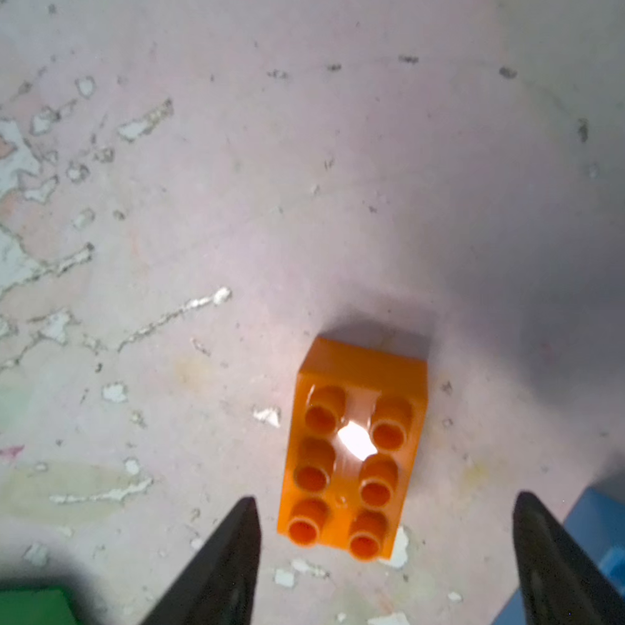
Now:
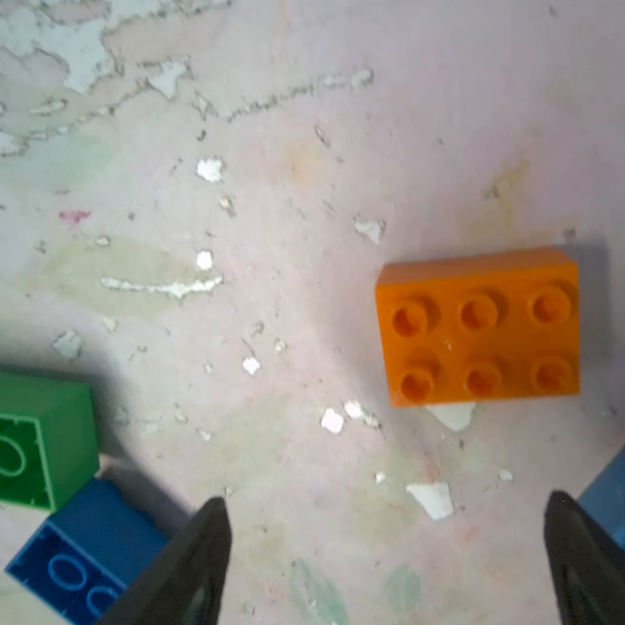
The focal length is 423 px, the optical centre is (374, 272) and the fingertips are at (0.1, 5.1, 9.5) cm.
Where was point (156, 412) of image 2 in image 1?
[128, 596]
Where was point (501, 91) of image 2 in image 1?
[348, 282]
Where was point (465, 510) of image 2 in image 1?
out of view
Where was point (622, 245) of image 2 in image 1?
[497, 387]
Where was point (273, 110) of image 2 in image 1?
[153, 335]
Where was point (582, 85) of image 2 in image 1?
[419, 263]
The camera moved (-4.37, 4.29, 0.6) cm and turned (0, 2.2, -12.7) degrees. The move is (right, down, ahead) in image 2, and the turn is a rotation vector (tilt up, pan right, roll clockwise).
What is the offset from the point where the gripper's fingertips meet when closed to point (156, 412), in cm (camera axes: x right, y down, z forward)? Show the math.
Match in image 1: (128, 596)
Lens distortion: small, but non-square pixels can throw off triangulation
Estimated depth ≈ 14.5 cm
Right of the camera ≈ -7.5 cm
Down from the camera ≈ 4.5 cm
From the fingertips = (right, down, depth) - fingertips = (-7.5, 4.5, 14.5) - (0.1, 5.1, 9.5) = (-7.6, -0.6, 5.0) cm
Between the fingers? no
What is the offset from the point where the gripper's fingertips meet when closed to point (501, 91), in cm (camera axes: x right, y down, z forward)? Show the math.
Match in image 1: (348, 282)
Lens distortion: small
Corrected for the turn = (348, 282) rotated by (0, -2.2, 12.7) degrees = (330, 274)
Parallax in y = 274 - 91 = 183 px
Pixels from centre = 274 - 272 = 2 px
Depth = (focal length · move down - pixels from centre · move ahead) / parallax = (423 · 4.29 - 2 · 0.6) / 183 = (1814.67 - 1.2) / 183 = 1813.47 / 183 = 9.9 cm
Right of the camera ≈ 3.0 cm
Down from the camera ≈ -3.9 cm
From the fingertips = (right, down, depth) - fingertips = (3.0, -3.9, 9.9) - (0.1, 5.1, 9.5) = (2.9, -9.0, 0.4) cm
Between the fingers? no
